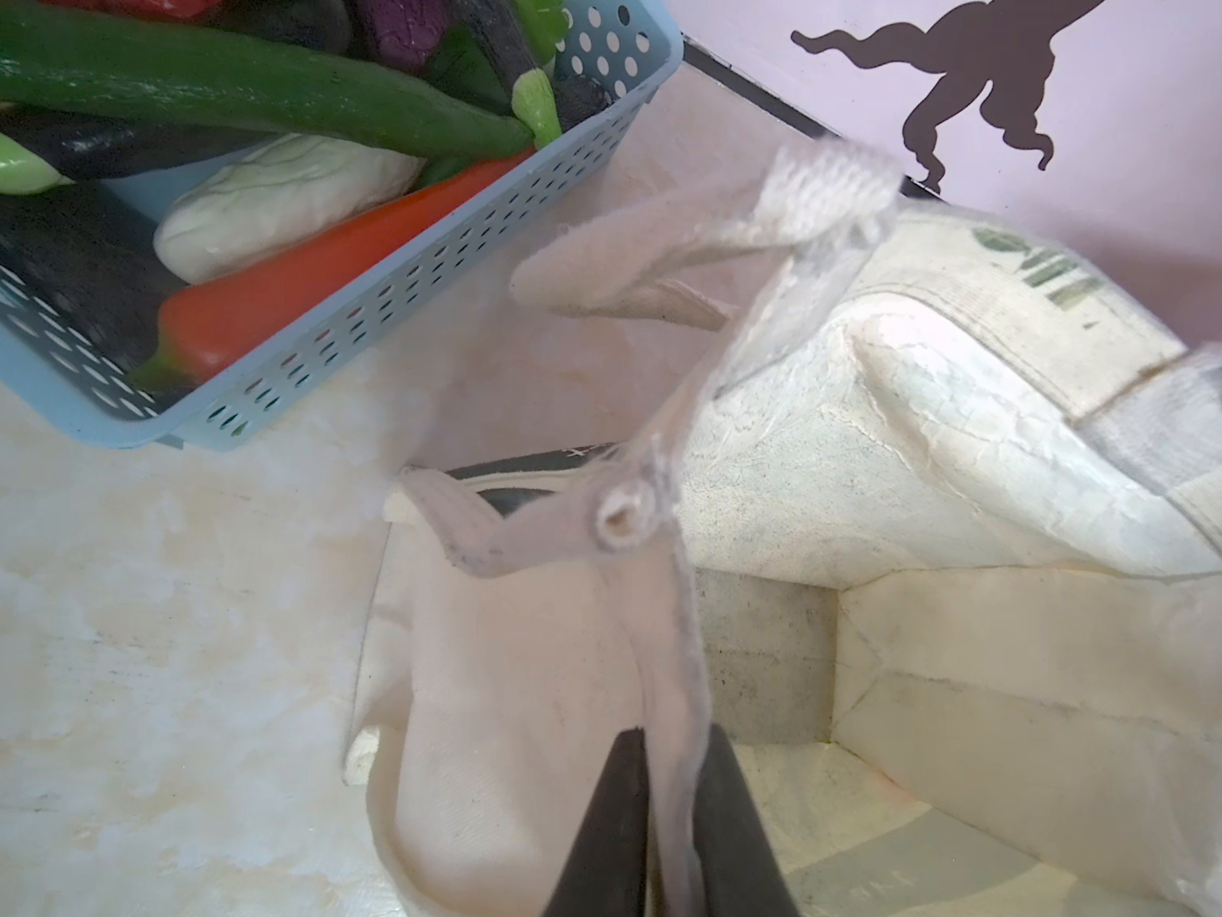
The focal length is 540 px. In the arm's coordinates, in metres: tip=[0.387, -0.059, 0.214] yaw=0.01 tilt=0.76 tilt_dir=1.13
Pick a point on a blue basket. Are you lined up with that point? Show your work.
Blue basket: pixel (622, 45)
Spot straight below the gripper: (511, 639)
Offset right in the picture: about 0.035 m
Offset up in the picture: about 0.290 m
Picture right, in the arm's axes = (cos(yaw), sin(yaw)) = (cos(0.01), sin(0.01)) = (1.000, 0.010)
Picture up, in the arm's axes = (-sin(yaw), cos(yaw)) = (-0.010, 1.000)
Move = offset right * picture right + offset up * picture up = 0.035 * (1.000, 0.010) + 0.290 * (-0.010, 1.000) = (0.032, 0.290) m
Target = tip + move = (0.387, -0.059) + (0.032, 0.290) = (0.419, 0.231) m
Length of the move = sqrt(0.032^2 + 0.290^2) = 0.292 m
Lined up (within 0.02 m)? 0.292 >= 0.02, so no
